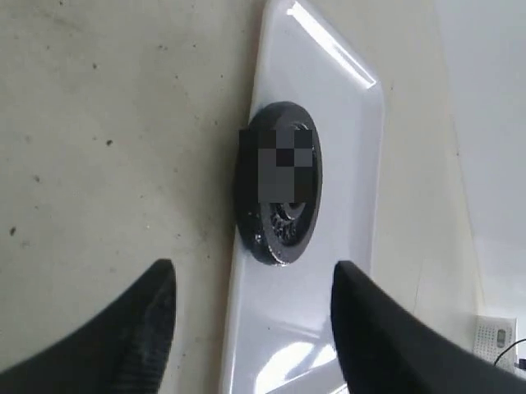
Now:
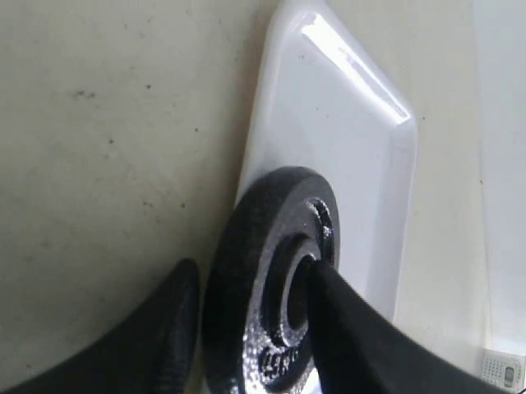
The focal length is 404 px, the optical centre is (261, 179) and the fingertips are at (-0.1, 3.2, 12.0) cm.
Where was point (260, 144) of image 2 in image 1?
[261, 87]
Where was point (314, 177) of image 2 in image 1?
[297, 108]
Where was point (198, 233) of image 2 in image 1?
[226, 142]
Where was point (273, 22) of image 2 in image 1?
[266, 6]
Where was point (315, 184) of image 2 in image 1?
[298, 112]
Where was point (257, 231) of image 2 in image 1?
[261, 138]
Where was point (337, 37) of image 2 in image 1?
[312, 18]
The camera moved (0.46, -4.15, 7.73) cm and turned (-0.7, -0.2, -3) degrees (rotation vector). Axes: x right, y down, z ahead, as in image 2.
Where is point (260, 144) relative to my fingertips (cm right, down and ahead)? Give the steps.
Match in image 1: (261, 87)
Lens distortion: small
Corrected for the turn = (261, 87) rotated by (0.7, 0.2, 3) degrees = (267, 82)
Shift in y = 82 - 144 = -62 px
Pixels from centre = 82 - 179 = -97 px
Depth = (focal length · move down - pixels from centre · move ahead) / shift = (404 · (-4.15) - (-97) · 7.73) / (-62) = (-1676.6 - (-749.81)) / (-62) = -926.79 / (-62) = 14.9 cm
Right of the camera = (x - centre x) · depth / focal length = (260 - 261) · 14.9 / 404 = 0.0 cm
Down from the camera = (y - centre y) · depth / focal length = (144 - 179) · 14.9 / 404 = -1.3 cm
Offset = (right, down, depth) - fingertips = (0.0, -1.3, 14.9) - (-0.1, 3.2, 12.0) = (0.1, -4.5, 2.9) cm
Would the fingertips close on that exact spot? no
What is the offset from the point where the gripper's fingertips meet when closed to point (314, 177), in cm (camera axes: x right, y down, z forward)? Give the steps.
Match in image 1: (297, 108)
Lens distortion: small
Corrected for the turn = (297, 108) rotated by (0.7, 0.2, 3) degrees = (302, 105)
Shift in y = 105 - 177 = -72 px
Pixels from centre = 105 - 179 = -74 px
Depth = (focal length · move down - pixels from centre · move ahead) / shift = (404 · (-4.15) - (-74) · 7.73) / (-72) = (-1676.6 - (-572.02)) / (-72) = -1104.58 / (-72) = 15.3 cm
Right of the camera = (x - centre x) · depth / focal length = (314 - 261) · 15.3 / 404 = 2.0 cm
Down from the camera = (y - centre y) · depth / focal length = (177 - 179) · 15.3 / 404 = -0.1 cm
Offset = (right, down, depth) - fingertips = (2.0, -0.1, 15.3) - (-0.1, 3.2, 12.0) = (2.1, -3.3, 3.3) cm
Would the fingertips close on that exact spot? no
